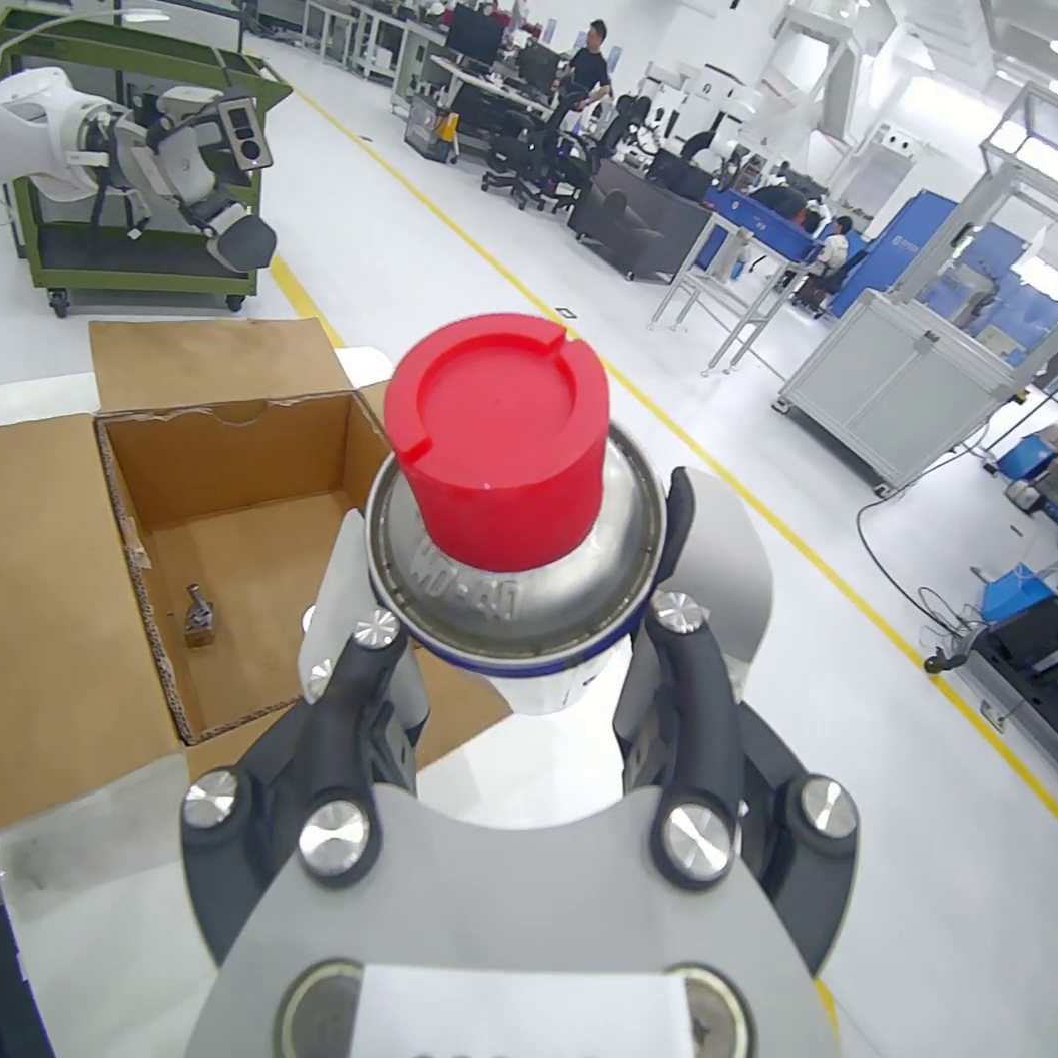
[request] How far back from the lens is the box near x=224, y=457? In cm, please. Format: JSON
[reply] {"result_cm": 48.6}
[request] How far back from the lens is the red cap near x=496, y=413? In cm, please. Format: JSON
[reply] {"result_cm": 7.7}
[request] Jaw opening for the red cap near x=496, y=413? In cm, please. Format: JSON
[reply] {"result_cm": 3.3}
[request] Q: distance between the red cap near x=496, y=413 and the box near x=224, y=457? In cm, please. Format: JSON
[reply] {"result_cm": 51.6}
